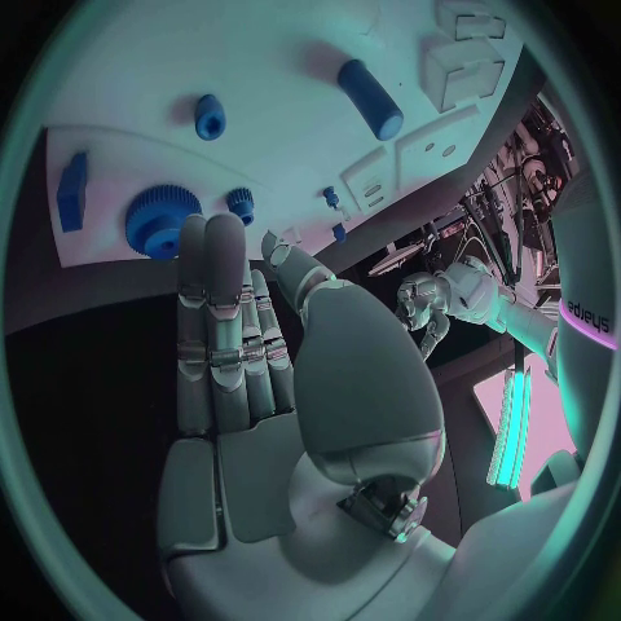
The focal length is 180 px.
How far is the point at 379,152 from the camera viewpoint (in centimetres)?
14.0

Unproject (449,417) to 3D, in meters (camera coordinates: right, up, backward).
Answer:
(1.739, -1.037, -1.530)

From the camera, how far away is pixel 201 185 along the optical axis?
0.336 feet

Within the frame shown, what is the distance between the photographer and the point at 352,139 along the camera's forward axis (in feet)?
0.39

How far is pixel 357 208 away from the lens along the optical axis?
0.836ft

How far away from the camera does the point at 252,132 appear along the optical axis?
0.279 feet

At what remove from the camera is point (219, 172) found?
0.331 ft

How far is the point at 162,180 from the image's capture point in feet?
0.26

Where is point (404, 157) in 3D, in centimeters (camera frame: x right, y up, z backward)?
(11.2, 13.8, -15.0)

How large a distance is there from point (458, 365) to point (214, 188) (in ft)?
10.58

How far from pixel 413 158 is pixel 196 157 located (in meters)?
0.22

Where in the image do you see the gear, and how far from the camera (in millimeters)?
(158, 220), 87 millimeters

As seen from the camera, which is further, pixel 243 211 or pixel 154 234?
pixel 243 211

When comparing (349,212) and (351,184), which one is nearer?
(351,184)

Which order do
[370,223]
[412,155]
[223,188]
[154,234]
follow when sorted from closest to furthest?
[154,234]
[223,188]
[412,155]
[370,223]

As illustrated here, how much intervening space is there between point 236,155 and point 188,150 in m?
0.03

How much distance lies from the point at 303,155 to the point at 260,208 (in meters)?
0.06

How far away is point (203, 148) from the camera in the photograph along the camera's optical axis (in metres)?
0.08
